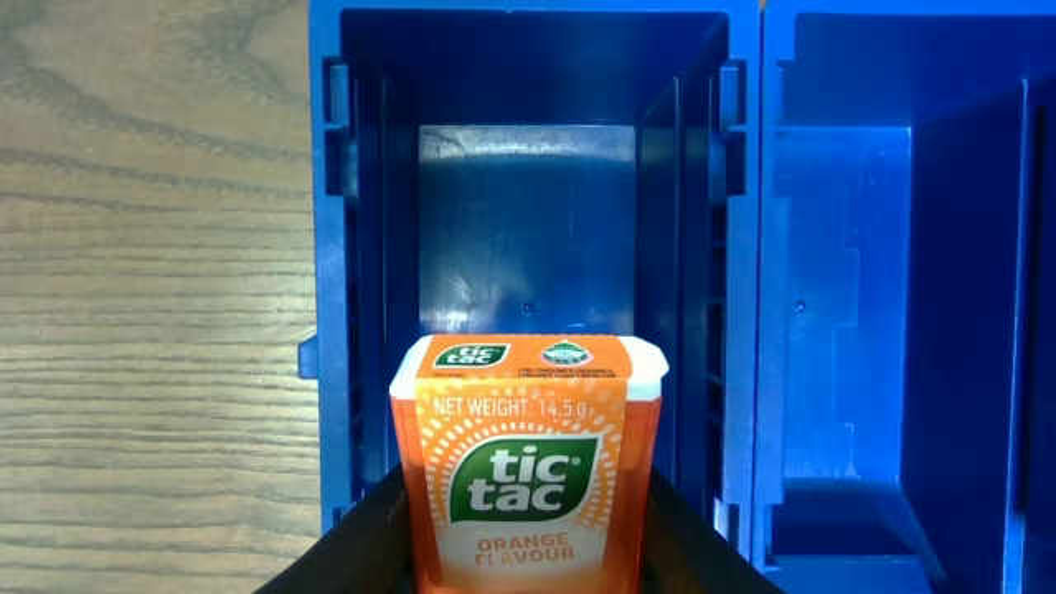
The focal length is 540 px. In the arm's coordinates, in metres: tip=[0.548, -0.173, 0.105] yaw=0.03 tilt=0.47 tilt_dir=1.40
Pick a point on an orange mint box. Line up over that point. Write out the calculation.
Orange mint box: pixel (525, 410)
Going straight down, the gripper lands at: (517, 496)
Error right in the image ~ 0.000 m
Error up in the image ~ 0.022 m
Image right, in the arm's axes = (cos(yaw), sin(yaw)) = (cos(0.03), sin(0.03)) = (1.000, 0.030)
Image up, in the arm's axes = (-sin(yaw), cos(yaw)) = (-0.030, 1.000)
Move = error right * image right + error up * image up = 0.000 * (1.000, 0.030) + 0.022 * (-0.030, 1.000) = (-0.001, 0.022) m
Goal = tip + move = (0.548, -0.173) + (-0.001, 0.022) = (0.547, -0.151) m
Distance to move = sqrt((-0.001)**2 + 0.022**2) = 0.022 m
Lined up to begin with (within 0.02 m)? 0.022 >= 0.02, so no
